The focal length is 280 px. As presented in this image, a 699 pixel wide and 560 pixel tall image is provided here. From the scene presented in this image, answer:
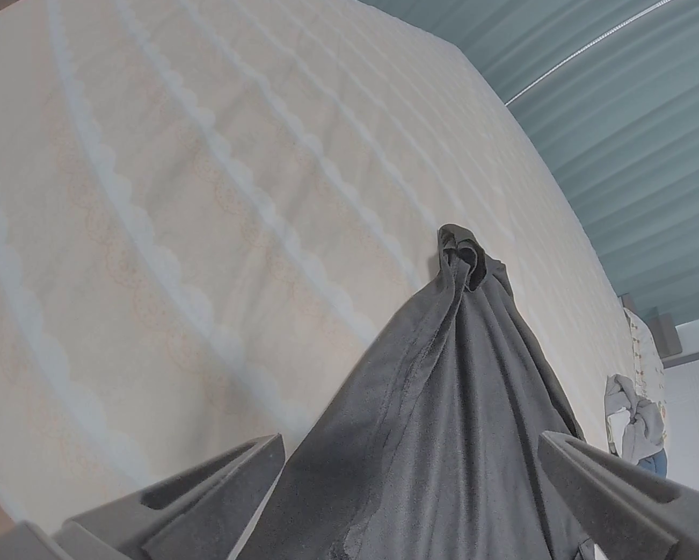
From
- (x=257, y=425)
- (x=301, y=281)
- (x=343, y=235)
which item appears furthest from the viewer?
(x=343, y=235)

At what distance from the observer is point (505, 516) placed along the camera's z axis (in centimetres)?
17.4

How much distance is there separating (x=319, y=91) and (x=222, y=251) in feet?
0.710

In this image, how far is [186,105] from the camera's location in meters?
0.186

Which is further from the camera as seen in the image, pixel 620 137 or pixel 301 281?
pixel 620 137

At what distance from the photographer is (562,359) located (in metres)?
0.344

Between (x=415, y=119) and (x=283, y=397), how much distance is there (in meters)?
0.388

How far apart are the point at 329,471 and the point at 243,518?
83 mm

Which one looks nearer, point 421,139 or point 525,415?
point 525,415

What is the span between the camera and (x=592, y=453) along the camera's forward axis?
0.050 metres

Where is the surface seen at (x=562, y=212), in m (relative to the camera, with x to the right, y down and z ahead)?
(0.686, -0.243, 0.739)

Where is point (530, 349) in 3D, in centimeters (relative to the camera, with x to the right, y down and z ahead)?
(21.2, 8.1, 27.8)

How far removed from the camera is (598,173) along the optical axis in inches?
38.75

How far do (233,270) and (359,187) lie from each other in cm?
13.6

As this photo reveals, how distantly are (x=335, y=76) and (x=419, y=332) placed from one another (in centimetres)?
31.3

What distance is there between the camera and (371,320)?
20.1 centimetres

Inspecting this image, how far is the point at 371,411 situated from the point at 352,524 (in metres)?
0.071

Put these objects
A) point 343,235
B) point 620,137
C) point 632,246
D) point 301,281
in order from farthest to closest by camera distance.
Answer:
point 632,246, point 620,137, point 343,235, point 301,281

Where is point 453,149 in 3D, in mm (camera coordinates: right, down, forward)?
(153, -206, 391)

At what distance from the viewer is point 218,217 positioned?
6.77 inches

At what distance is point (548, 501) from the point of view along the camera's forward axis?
208mm

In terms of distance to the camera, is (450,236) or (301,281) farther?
(450,236)

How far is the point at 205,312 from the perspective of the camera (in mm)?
148
